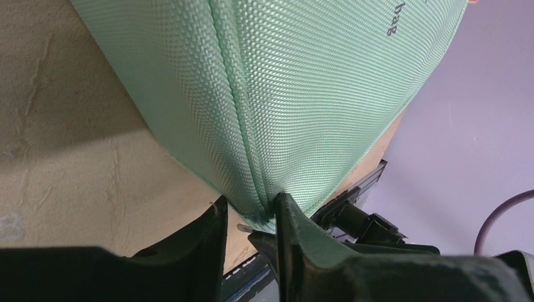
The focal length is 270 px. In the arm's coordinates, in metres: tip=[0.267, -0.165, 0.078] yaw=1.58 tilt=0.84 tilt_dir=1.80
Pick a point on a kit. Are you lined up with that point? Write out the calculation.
Kit: pixel (283, 95)
Where the gripper would land if lowered straight down: (256, 199)
Error right in the picture ~ 0.005 m
Error up in the picture ~ 0.064 m
Picture right, in the arm's axes = (cos(yaw), sin(yaw)) = (cos(1.58), sin(1.58)) = (-0.009, 1.000)
Picture up, in the arm's axes = (-sin(yaw), cos(yaw)) = (-1.000, -0.009)
Move = error right * picture right + error up * picture up = 0.005 * (-0.009, 1.000) + 0.064 * (-1.000, -0.009) = (-0.064, 0.004) m
New position = tip + move = (0.267, -0.165) + (-0.064, 0.004) = (0.203, -0.161) m
Distance to move = sqrt((-0.064)**2 + 0.004**2) = 0.064 m
Lined up (within 0.02 m)? 0.064 >= 0.02, so no
